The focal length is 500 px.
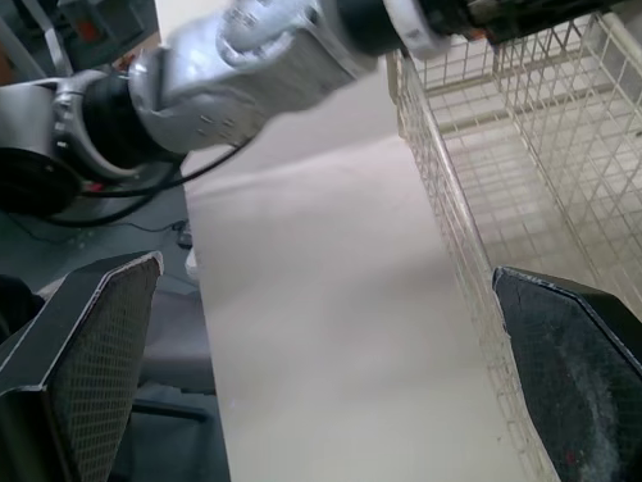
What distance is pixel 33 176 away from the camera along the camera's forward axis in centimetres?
26.1

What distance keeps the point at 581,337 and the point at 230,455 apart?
244mm

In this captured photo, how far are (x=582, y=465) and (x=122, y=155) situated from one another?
257mm

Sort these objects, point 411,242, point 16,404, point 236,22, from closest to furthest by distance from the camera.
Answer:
point 16,404 → point 236,22 → point 411,242

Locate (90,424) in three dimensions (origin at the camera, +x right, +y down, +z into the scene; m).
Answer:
(-0.032, 0.025, 0.066)

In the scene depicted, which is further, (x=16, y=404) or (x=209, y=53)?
(x=209, y=53)

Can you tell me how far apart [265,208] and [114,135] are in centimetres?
11.7

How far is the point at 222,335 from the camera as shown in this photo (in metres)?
0.311

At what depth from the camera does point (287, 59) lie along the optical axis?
0.204 m

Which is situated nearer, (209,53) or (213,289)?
(209,53)

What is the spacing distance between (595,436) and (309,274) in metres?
0.248

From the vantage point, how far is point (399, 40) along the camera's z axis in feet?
0.656

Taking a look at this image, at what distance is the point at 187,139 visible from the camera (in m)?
0.253

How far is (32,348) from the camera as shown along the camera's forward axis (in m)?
0.062

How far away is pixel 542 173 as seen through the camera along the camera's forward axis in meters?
0.317

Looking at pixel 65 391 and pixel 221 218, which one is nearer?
pixel 65 391

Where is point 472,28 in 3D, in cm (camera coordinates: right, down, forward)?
(5.5, -7.8, 18.8)

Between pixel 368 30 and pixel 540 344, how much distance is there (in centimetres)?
14.9

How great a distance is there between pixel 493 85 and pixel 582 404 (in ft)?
1.066

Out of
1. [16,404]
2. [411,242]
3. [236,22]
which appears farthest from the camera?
[411,242]

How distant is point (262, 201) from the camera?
0.351 m

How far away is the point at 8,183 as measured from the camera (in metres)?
0.263

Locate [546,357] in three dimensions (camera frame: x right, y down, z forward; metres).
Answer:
(0.038, 0.020, 0.085)
